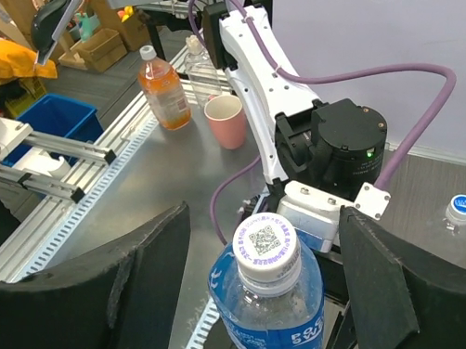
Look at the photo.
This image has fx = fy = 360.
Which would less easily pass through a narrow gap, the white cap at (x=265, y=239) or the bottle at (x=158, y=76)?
The bottle
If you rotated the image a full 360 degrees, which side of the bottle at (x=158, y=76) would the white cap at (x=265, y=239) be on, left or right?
Right
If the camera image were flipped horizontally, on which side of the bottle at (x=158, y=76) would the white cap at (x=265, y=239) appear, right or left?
Left
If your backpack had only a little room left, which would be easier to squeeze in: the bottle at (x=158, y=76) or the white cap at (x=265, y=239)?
The white cap
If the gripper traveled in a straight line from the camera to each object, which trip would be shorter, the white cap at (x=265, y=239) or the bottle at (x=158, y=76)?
The white cap
